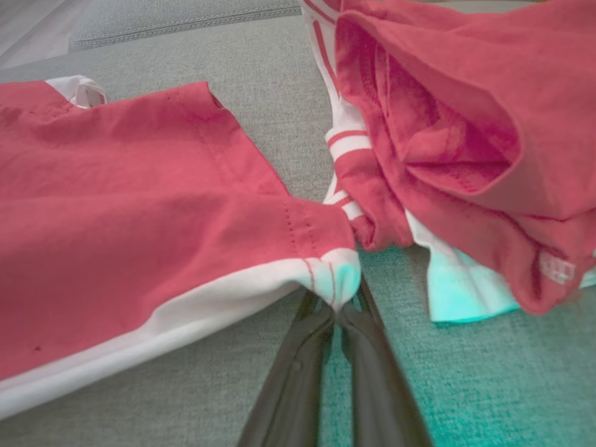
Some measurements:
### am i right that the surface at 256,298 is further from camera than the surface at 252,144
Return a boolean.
false

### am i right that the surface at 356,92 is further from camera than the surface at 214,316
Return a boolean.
true

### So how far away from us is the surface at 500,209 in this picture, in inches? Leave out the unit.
3

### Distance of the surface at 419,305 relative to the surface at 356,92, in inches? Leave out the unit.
4

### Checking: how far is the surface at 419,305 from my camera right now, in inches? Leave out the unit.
4

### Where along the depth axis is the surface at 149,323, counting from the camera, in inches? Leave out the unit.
4

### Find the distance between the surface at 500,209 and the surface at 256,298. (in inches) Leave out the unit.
3

